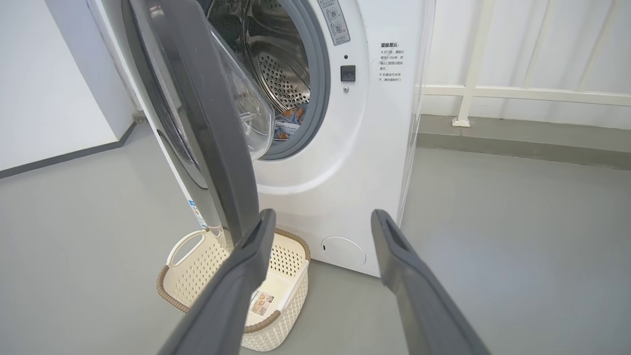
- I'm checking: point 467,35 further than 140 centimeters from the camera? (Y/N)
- N
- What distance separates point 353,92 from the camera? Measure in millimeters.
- 353 millimeters
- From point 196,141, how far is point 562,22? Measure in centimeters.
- 118.0 centimeters
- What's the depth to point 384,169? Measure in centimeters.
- 38.3 centimeters
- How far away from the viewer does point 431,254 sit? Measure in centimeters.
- 60.7 centimeters
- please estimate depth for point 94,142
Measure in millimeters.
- 1352 millimeters
